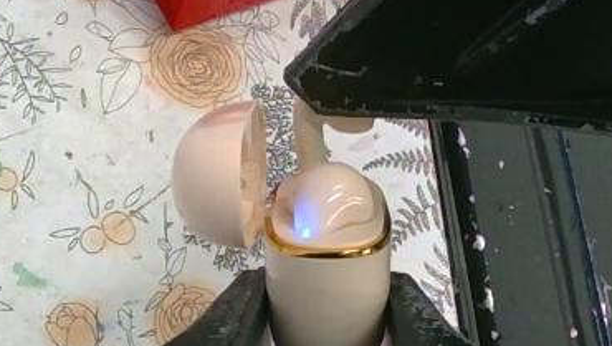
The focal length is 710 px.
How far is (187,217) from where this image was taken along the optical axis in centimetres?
11.7

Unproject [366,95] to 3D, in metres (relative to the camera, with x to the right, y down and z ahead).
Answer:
(0.013, -0.016, 0.146)

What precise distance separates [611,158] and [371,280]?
28.7 centimetres

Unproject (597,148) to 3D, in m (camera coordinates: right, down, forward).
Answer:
(0.151, -0.013, 0.362)

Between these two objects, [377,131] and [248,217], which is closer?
[248,217]

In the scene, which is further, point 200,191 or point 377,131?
point 377,131

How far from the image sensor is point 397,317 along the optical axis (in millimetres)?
114

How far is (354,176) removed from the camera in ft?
0.412

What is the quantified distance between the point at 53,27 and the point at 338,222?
7.90 inches

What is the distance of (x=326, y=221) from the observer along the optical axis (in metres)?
0.119

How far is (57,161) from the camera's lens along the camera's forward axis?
261 mm

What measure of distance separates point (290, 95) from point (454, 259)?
0.332 ft

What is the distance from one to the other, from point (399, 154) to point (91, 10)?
0.465ft

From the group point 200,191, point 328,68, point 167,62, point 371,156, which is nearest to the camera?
point 200,191

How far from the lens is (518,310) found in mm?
311

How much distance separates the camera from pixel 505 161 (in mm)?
339

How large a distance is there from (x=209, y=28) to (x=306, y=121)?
0.166 m

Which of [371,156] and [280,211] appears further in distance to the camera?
[371,156]

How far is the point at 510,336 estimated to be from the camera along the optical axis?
0.305 metres

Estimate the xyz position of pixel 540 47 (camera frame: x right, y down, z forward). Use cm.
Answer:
(4.2, -2.3, 12.7)

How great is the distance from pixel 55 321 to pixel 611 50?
0.195 meters

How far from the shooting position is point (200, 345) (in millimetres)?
100

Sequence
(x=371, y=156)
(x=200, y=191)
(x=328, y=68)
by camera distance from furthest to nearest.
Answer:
(x=371, y=156) → (x=328, y=68) → (x=200, y=191)
